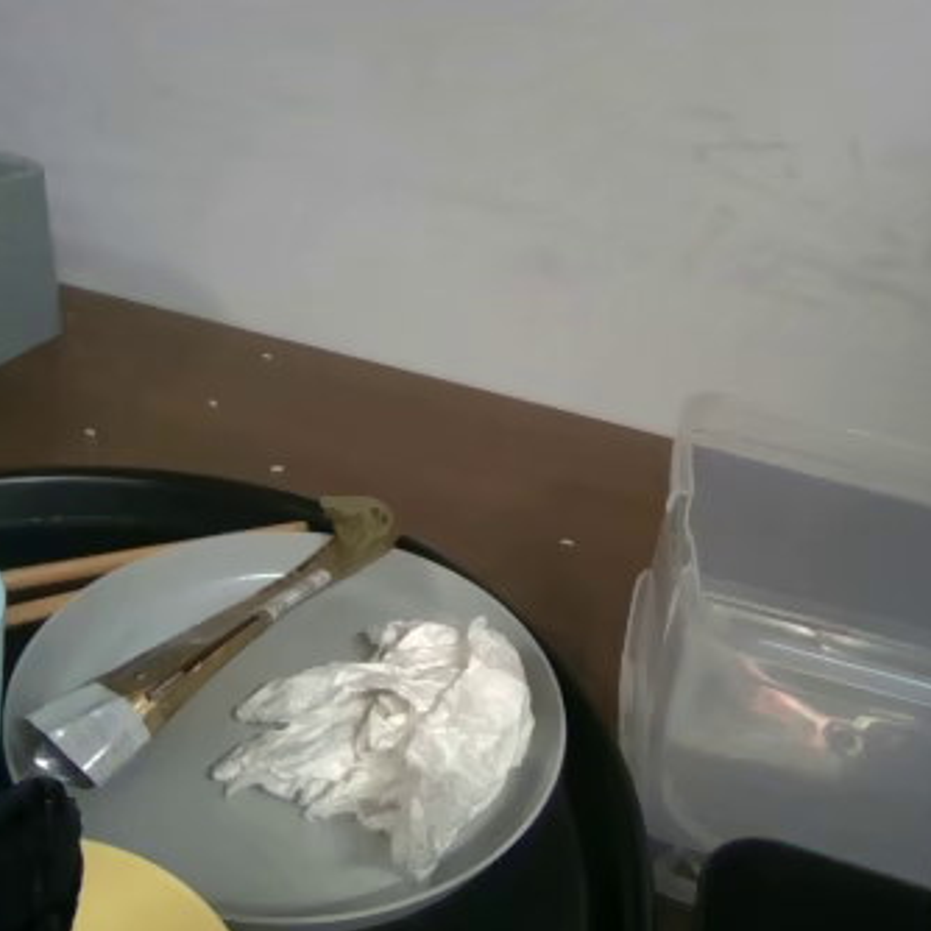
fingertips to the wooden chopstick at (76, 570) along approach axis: 245 mm
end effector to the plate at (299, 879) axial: 127 mm
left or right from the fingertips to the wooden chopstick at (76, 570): Left
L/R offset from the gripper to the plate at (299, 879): Left: 63 mm
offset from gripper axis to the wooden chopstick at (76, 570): Left: 174 mm, down: 105 mm
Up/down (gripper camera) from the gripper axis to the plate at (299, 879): Down
